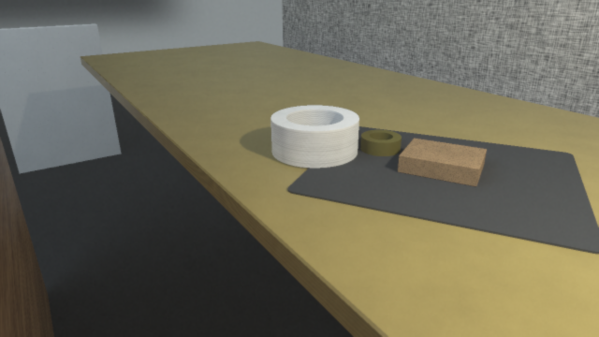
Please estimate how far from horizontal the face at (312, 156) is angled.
90°
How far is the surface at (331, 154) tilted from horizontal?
90°
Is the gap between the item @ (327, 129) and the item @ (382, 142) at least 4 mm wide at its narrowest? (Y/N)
Y
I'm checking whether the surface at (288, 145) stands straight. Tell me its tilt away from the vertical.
0°
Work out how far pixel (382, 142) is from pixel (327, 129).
86 mm
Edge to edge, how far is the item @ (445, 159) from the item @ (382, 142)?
16 mm
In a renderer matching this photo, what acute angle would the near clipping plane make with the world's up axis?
24°
